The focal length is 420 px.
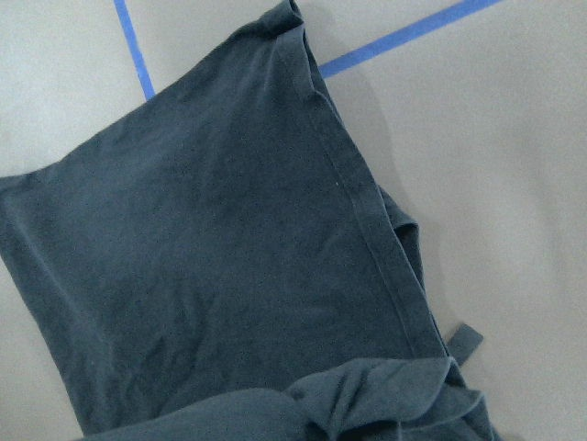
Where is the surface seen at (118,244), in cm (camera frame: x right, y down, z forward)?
(-15.2, 2.2, 36.7)

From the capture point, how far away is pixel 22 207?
397mm

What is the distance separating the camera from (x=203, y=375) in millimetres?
351

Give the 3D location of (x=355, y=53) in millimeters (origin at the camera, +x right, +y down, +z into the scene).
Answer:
(42, -115, 296)

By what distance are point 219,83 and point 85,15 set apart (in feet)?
0.489

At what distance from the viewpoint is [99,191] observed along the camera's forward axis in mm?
368

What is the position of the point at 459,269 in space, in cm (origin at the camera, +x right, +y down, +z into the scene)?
(11.2, 3.4, 28.6)

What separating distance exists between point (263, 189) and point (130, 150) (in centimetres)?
12.4

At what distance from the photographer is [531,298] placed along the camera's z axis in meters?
0.274

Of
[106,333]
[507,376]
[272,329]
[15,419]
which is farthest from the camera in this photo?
[15,419]

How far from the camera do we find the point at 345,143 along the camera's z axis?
289 mm

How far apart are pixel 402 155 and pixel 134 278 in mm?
244

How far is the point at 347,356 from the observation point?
306 mm

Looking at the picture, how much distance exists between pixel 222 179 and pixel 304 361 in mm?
152

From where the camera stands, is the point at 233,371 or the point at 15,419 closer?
the point at 233,371

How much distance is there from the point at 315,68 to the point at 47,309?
0.331m

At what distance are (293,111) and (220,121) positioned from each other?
2.37 inches

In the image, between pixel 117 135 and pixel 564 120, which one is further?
pixel 117 135

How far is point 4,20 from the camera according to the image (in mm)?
395

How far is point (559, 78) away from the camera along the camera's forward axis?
0.259m

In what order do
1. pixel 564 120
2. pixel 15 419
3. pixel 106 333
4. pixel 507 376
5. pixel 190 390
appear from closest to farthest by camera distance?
pixel 564 120 → pixel 507 376 → pixel 190 390 → pixel 106 333 → pixel 15 419

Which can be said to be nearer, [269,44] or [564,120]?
[564,120]

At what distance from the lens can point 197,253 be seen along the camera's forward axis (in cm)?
34.3
